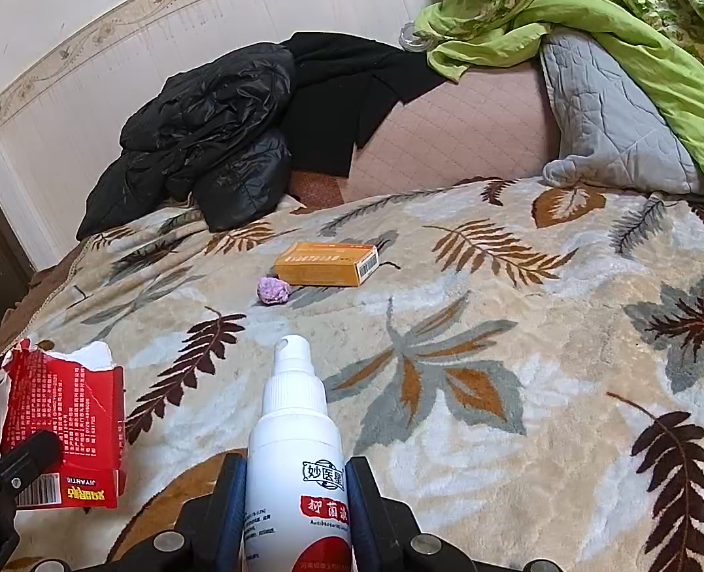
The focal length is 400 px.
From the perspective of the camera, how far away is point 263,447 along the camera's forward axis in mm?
106

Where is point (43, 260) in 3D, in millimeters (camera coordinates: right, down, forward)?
(-933, -126, 974)

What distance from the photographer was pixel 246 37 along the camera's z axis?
780 mm

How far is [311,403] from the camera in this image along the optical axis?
121 mm

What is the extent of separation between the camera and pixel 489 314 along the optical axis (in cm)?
30.7

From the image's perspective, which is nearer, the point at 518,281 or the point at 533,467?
the point at 533,467

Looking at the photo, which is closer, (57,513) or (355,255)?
(57,513)

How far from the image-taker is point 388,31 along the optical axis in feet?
2.576

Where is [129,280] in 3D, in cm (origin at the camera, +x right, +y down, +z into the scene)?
(-31.1, -1.9, 50.6)

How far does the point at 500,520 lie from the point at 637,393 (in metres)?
0.134

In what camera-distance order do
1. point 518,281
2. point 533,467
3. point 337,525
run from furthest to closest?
point 518,281 > point 533,467 > point 337,525

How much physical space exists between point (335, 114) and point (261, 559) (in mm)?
658

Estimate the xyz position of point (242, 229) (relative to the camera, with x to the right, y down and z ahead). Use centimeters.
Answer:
(-15.8, -8.7, 57.7)

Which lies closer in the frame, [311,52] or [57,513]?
[57,513]

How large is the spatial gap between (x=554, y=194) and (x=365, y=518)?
0.551 meters

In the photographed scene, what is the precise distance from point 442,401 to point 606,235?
0.972 ft

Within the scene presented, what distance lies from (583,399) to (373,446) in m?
0.140

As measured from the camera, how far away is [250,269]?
47.2 cm

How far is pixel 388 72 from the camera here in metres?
0.635

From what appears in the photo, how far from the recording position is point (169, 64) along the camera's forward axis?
31.23 inches

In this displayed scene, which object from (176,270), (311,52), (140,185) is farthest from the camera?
(311,52)

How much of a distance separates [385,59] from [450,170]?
0.784 ft

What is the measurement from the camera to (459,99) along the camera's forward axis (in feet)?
2.013
